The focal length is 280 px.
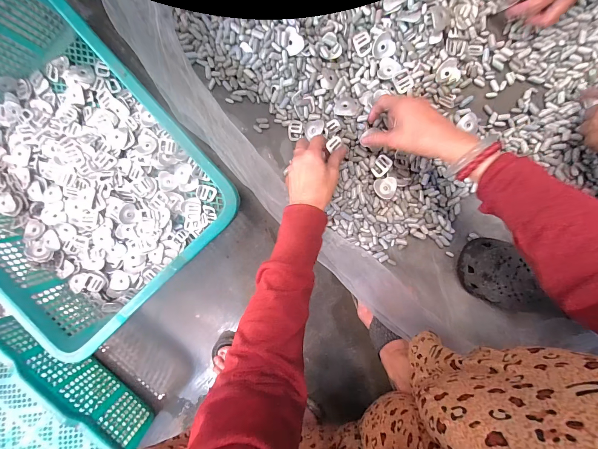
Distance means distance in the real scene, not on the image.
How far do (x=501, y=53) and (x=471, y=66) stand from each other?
4.7 cm

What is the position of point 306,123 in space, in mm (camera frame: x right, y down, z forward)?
(13, -165, 453)

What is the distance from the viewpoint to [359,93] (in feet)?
1.446

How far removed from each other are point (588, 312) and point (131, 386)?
69.5 cm

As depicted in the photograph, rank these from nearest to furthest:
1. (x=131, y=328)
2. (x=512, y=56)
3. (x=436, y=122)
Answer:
(x=436, y=122) < (x=512, y=56) < (x=131, y=328)

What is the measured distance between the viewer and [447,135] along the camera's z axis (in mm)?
316

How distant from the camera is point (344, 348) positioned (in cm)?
50.9

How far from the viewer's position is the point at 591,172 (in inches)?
16.56

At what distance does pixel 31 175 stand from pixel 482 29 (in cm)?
76.9

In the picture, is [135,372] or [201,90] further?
[135,372]

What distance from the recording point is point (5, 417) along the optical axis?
554 mm

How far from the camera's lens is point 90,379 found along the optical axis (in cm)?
49.6

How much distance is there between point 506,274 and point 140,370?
664mm

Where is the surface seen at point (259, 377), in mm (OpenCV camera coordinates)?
(-39, 150, 272)

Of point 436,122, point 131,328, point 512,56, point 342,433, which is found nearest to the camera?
point 436,122

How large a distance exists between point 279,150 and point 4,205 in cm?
48.3

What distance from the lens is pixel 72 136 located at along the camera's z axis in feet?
1.538

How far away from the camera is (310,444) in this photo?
0.362 meters

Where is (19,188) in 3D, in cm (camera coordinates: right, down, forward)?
(-48.3, -6.2, 48.0)

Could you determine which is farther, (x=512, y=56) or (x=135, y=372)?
(x=135, y=372)

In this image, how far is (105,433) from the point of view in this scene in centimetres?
43.2

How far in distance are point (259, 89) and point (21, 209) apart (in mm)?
459

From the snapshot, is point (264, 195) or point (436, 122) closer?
point (436, 122)
